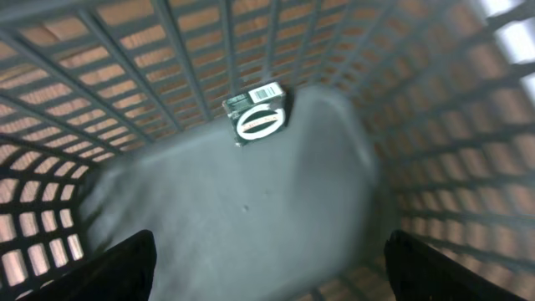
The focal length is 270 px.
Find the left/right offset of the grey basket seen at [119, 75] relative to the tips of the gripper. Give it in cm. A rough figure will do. 10 cm to the left
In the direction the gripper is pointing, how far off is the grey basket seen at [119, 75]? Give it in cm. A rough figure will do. 12 cm
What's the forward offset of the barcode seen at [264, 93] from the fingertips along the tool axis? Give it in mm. 218 mm
